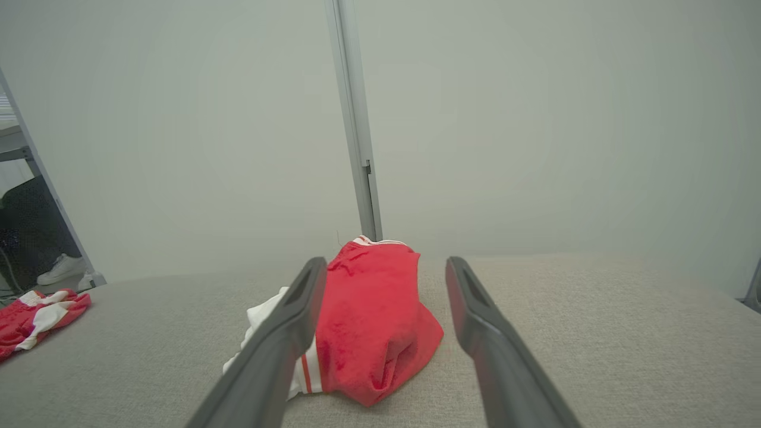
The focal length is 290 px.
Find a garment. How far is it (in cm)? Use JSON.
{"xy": [379, 334], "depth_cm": 21.6}
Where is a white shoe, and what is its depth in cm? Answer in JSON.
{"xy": [69, 266], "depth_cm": 150.7}
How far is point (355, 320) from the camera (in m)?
0.224
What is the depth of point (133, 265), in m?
0.942
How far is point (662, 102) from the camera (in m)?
0.583
